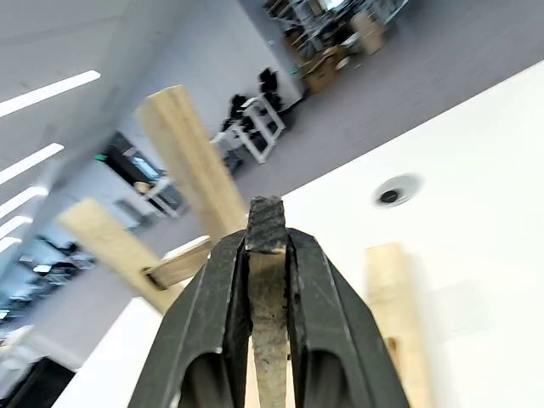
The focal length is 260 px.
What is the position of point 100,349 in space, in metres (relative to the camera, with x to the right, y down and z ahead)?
(-0.374, 0.288, 0.577)

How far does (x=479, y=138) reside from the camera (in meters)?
0.290

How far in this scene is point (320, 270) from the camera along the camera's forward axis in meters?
0.067

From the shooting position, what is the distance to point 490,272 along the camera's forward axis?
190 mm

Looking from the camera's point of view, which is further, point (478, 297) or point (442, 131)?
point (442, 131)

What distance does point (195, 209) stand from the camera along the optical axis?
0.173 meters

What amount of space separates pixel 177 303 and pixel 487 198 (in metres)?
0.282

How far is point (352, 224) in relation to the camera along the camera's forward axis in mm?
333

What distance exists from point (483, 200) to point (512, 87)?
0.188 metres

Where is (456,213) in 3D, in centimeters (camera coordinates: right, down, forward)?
(17.8, -0.7, 24.5)

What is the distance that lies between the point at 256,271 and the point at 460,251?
0.715ft

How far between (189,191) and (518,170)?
11.29 inches

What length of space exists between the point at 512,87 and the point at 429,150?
0.117m

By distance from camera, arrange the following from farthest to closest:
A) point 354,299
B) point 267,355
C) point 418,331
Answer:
point 418,331, point 267,355, point 354,299

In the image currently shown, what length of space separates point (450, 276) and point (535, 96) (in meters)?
0.241

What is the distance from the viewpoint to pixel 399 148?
0.382 m

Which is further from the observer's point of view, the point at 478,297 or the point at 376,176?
the point at 376,176

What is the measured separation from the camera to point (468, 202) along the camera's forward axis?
24.5 cm

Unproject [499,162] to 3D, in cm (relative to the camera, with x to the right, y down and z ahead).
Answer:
(22.6, -5.7, 25.2)

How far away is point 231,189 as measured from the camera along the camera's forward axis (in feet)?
0.603

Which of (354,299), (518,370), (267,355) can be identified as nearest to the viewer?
(354,299)

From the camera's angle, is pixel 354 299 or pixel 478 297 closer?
pixel 354 299

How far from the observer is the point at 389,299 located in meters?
0.202
